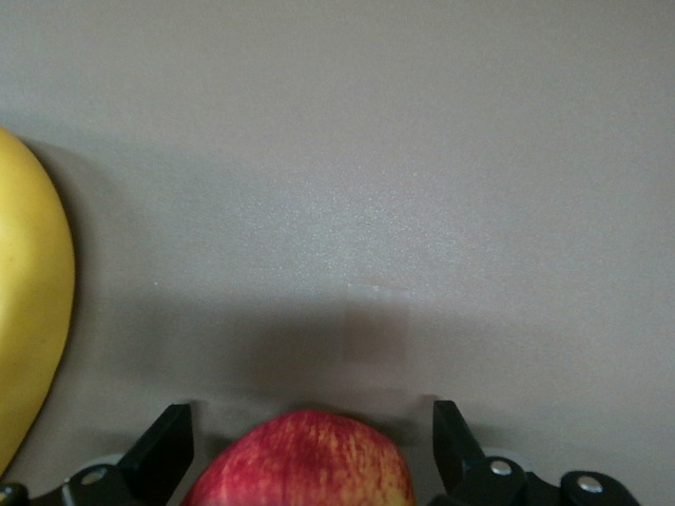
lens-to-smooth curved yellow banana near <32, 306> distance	0.131 metres
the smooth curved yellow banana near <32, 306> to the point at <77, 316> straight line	0.026 metres
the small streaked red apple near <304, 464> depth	0.112 metres
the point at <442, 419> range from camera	0.134 metres
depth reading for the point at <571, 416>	0.152 metres
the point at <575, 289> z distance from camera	0.156 metres
